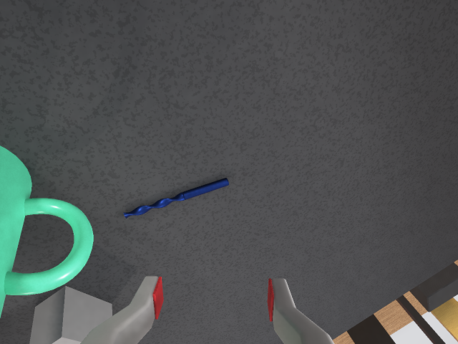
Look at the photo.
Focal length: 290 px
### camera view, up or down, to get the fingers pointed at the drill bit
Up

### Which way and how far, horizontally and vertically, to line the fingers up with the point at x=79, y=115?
Left 8.4 cm and up 9.4 cm

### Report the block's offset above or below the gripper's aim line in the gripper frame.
Down 7.2 cm

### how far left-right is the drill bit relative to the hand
Left 3.4 cm

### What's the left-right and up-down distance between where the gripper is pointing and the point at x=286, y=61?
Right 4.7 cm and up 12.6 cm

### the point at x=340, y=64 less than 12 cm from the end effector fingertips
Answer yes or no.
No

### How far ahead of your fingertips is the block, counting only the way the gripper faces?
4.6 cm

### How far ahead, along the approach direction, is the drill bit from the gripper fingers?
7.9 cm

